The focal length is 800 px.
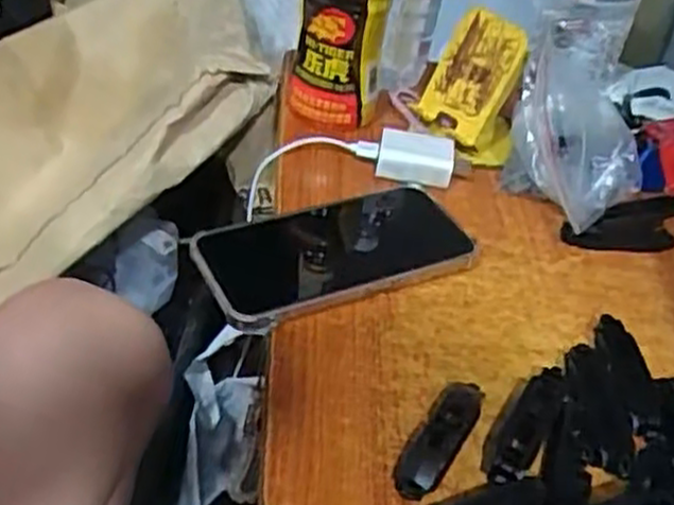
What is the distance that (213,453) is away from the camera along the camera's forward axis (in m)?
0.834

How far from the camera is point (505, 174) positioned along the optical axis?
0.573 m

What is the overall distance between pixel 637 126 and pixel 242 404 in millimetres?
466

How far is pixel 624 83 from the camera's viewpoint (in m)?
0.664

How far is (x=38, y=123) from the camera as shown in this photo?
802 millimetres

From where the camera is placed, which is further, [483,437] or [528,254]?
[528,254]

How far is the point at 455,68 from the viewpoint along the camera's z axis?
606 mm

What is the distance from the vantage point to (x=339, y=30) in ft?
1.883

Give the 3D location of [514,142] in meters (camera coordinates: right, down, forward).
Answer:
(0.133, -0.083, 0.609)

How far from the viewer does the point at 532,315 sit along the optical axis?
1.589 ft

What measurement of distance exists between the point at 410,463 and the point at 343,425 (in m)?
0.043

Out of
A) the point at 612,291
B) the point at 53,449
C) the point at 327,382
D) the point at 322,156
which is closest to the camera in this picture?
the point at 53,449

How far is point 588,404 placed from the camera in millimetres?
422

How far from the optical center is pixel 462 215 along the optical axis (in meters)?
0.554

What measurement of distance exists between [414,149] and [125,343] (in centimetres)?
26.7

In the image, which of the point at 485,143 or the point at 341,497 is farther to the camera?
the point at 485,143

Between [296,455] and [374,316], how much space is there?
0.110 metres

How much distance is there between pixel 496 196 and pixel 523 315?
128 mm

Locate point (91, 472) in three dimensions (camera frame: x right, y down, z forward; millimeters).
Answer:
(-118, 106, 384)

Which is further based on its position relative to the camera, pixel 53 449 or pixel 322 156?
pixel 322 156

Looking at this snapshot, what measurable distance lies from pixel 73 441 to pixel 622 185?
0.381m

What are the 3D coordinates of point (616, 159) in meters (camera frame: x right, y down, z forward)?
(0.181, -0.060, 0.525)

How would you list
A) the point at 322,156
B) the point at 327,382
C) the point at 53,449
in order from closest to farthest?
the point at 53,449
the point at 327,382
the point at 322,156
